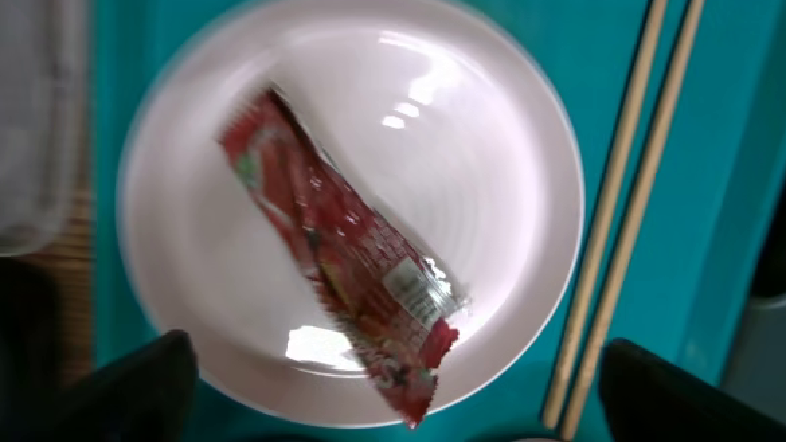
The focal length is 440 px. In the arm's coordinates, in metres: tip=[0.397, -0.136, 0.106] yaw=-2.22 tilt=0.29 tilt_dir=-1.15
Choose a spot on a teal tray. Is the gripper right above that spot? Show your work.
Teal tray: pixel (569, 4)
Spot straight below the gripper: (364, 236)
Error right in the picture ≈ 0.092 m
Error up in the picture ≈ 0.101 m
Picture right, in the arm's axes = (cos(yaw), sin(yaw)) = (cos(-2.22), sin(-2.22)) = (-0.605, -0.797)
Picture up, in the arm's axes = (-sin(yaw), cos(yaw)) = (0.797, -0.605)
Move = error right × picture right + error up × picture up = 0.092 × (-0.605, -0.797) + 0.101 × (0.797, -0.605) = (0.025, -0.134) m
Goal = tip + move = (0.397, -0.136) + (0.025, -0.134) = (0.422, -0.270) m
Distance to move = √(0.025² + (-0.134)²) = 0.136 m
Lined up (within 0.02 m)? 0.136 ≥ 0.02, so no
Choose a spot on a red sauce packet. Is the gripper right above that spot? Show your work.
Red sauce packet: pixel (380, 285)
Spot straight below the gripper: (364, 236)
Error right in the picture ≈ 0.007 m
Error up in the picture ≈ -0.021 m
Picture right, in the arm's axes = (cos(yaw), sin(yaw)) = (cos(-2.22), sin(-2.22)) = (-0.605, -0.797)
Picture up, in the arm's axes = (-sin(yaw), cos(yaw)) = (0.797, -0.605)
Move = error right × picture right + error up × picture up = 0.007 × (-0.605, -0.797) + (-0.021) × (0.797, -0.605) = (-0.021, 0.007) m
Goal = tip + move = (0.397, -0.136) + (-0.021, 0.007) = (0.376, -0.129) m
Distance to move = √((-0.021)² + 0.007²) = 0.022 m
Lined up (within 0.02 m)? 0.022 ≥ 0.02, so no
